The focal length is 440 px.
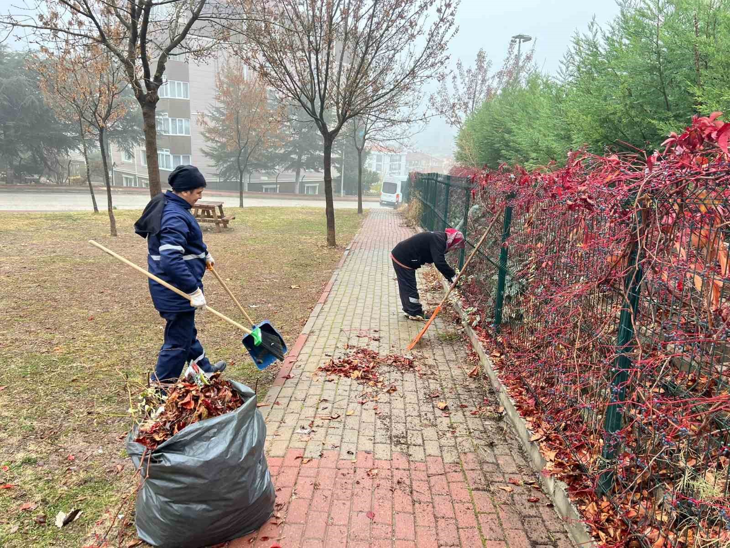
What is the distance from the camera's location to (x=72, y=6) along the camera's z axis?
6801 mm

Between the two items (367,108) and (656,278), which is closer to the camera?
(656,278)

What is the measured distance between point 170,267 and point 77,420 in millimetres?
1447

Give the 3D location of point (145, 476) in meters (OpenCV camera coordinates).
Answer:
(-1.11, 1.02, 2.24)

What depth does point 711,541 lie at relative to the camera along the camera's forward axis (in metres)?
1.75

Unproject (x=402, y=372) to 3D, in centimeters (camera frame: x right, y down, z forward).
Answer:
(39, 104, 468)

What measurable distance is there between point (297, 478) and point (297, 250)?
29.9 feet

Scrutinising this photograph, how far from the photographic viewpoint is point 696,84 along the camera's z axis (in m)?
4.30

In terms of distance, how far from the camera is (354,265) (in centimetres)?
1030

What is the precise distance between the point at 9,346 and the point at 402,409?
4.33 meters

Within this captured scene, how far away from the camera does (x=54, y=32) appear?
7238mm

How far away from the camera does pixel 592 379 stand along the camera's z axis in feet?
8.87

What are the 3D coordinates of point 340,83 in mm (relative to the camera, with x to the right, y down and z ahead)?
(-636, -4862, 11328)

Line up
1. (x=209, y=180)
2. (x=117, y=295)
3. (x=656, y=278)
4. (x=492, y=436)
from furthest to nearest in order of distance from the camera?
(x=209, y=180) > (x=117, y=295) > (x=492, y=436) > (x=656, y=278)

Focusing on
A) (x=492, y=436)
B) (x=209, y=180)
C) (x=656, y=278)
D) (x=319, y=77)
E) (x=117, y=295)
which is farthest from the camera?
(x=209, y=180)

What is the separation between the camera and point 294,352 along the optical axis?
201 inches

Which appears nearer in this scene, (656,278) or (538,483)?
(656,278)

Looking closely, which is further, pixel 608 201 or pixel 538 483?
pixel 538 483

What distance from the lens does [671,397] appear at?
6.88 feet

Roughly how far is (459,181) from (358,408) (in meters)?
5.58

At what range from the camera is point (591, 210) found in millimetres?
2629

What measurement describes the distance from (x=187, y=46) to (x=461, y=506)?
9.01m

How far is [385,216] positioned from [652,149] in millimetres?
19241
